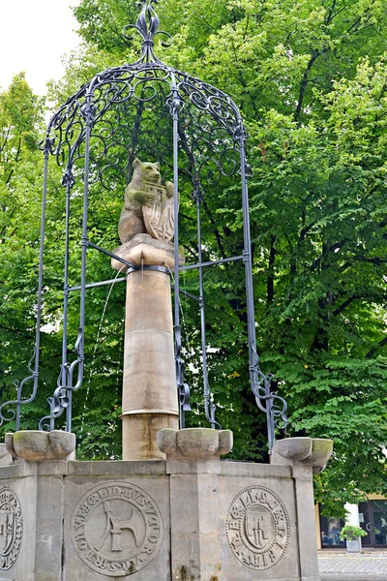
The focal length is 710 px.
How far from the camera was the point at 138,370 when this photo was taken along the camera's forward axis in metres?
9.08

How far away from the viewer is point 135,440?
873 centimetres

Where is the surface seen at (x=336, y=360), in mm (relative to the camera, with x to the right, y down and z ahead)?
(2903, 1427, 14469)

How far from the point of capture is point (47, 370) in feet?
52.3

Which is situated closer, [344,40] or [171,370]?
[171,370]

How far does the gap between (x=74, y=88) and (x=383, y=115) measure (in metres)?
8.71

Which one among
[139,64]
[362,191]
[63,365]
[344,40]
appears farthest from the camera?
[344,40]

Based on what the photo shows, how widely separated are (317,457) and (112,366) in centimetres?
879

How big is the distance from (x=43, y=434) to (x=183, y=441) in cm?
133

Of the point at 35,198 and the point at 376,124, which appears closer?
the point at 376,124

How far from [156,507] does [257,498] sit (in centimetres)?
120

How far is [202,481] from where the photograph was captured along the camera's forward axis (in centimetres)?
681

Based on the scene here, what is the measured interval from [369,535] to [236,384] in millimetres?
20820

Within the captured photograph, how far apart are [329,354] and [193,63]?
736 cm

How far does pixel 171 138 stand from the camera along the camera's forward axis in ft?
49.8

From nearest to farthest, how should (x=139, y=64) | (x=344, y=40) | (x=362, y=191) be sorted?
(x=139, y=64)
(x=362, y=191)
(x=344, y=40)

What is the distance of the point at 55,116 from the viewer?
10617 millimetres

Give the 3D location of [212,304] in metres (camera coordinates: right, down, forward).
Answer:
(0.43, 0.32, 16.12)

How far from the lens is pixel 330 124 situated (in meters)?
15.5

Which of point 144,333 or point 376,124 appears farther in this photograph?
point 376,124

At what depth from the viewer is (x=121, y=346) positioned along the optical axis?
1584 cm

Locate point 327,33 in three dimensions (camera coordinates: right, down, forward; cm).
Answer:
(324, -621, 1720)

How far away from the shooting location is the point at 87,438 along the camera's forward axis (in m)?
14.4
